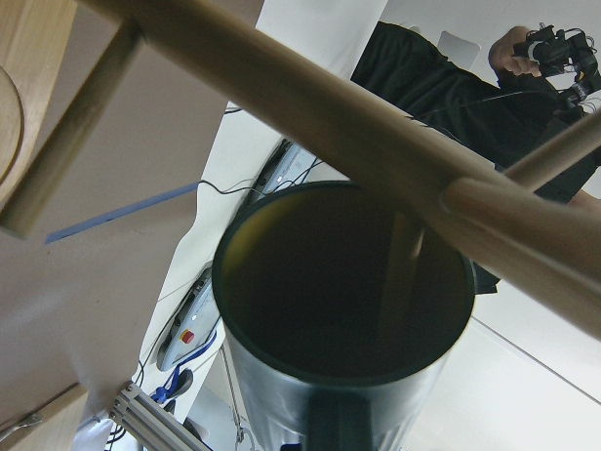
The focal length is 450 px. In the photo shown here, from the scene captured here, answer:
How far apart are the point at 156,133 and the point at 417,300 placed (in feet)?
1.00

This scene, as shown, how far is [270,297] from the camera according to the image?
18.1cm

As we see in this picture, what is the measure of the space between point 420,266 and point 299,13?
0.66 metres

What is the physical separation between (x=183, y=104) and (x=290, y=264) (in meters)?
0.28

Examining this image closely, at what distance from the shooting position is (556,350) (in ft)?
7.63

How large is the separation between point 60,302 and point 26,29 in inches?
10.43

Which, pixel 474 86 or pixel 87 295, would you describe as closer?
pixel 87 295

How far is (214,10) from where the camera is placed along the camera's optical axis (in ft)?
0.50

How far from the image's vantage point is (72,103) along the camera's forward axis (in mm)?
143

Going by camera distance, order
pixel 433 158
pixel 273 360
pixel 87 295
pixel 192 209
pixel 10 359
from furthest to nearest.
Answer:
pixel 192 209
pixel 87 295
pixel 10 359
pixel 433 158
pixel 273 360

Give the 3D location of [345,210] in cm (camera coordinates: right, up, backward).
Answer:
(1.7, 0.6, -16.6)

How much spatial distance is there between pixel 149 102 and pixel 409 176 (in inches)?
11.37

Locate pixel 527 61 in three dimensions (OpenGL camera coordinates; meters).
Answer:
(0.586, 0.423, -1.178)

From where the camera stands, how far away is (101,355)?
0.56 metres

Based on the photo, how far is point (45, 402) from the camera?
20.04 inches

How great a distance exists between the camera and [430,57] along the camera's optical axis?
1.33 metres

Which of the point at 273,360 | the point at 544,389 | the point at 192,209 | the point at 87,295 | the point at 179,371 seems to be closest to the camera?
the point at 273,360

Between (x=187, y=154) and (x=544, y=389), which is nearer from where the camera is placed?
(x=187, y=154)

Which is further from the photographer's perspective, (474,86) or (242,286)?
(474,86)

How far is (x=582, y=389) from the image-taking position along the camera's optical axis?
2.32 metres

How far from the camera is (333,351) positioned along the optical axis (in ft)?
0.64

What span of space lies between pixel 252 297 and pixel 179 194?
348mm

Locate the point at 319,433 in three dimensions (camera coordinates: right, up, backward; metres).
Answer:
(0.005, -0.050, -0.108)
